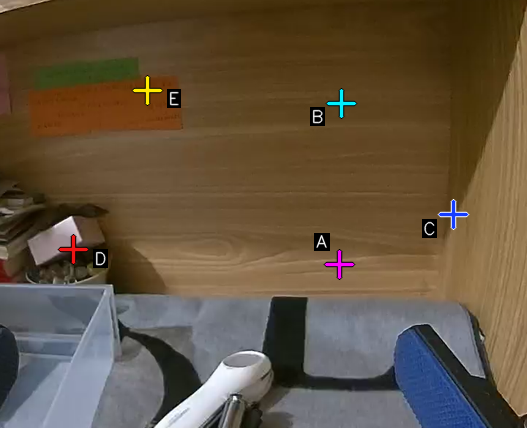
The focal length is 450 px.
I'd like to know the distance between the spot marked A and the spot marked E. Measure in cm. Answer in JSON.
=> {"value_cm": 31.6}
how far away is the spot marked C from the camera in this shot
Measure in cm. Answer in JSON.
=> {"value_cm": 49.7}
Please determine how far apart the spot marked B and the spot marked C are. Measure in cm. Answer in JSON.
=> {"value_cm": 18.1}
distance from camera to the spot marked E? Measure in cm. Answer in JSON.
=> {"value_cm": 51.2}
